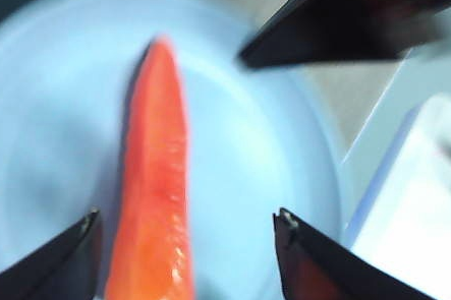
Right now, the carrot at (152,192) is 9cm from the gripper tips.
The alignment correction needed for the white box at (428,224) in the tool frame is 18cm right and 12cm down.
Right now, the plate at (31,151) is 13cm from the gripper tips.
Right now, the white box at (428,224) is 29cm from the gripper tips.
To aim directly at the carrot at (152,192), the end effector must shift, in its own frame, down.
